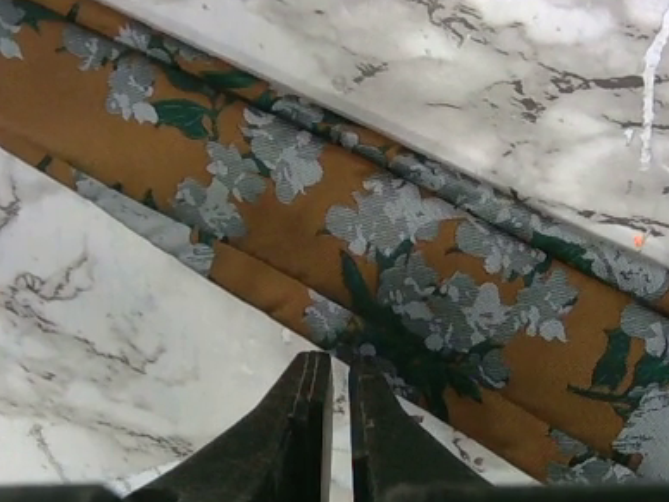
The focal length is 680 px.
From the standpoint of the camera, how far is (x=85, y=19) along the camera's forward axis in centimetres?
16.2

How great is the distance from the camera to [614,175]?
0.445ft

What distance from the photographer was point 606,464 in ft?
0.47

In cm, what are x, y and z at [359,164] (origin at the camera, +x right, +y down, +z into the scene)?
(0.6, -1.9, 14.9)

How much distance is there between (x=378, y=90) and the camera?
5.75 inches

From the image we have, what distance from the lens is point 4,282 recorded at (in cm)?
19.6

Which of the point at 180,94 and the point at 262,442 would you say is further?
the point at 180,94

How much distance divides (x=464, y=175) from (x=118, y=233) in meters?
0.09

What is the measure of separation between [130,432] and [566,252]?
13.4cm

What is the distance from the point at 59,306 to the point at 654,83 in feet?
0.53

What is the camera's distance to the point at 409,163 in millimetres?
146

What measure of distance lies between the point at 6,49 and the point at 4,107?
1.5 centimetres

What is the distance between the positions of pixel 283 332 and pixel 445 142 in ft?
0.21

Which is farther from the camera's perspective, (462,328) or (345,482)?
(345,482)

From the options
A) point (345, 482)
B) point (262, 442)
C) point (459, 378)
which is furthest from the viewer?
point (345, 482)

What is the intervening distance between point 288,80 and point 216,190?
3.1 cm

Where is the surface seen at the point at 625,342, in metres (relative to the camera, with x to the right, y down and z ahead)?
(0.060, 0.019, 0.137)

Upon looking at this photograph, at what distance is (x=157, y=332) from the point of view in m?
0.18

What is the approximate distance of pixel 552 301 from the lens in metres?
0.14

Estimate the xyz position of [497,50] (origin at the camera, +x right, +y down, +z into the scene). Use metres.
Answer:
(0.033, -0.040, 0.136)

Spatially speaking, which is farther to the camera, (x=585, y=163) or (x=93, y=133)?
(x=93, y=133)

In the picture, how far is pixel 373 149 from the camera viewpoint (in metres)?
0.15

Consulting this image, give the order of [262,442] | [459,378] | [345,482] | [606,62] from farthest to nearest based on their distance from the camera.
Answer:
[345,482] → [459,378] → [606,62] → [262,442]
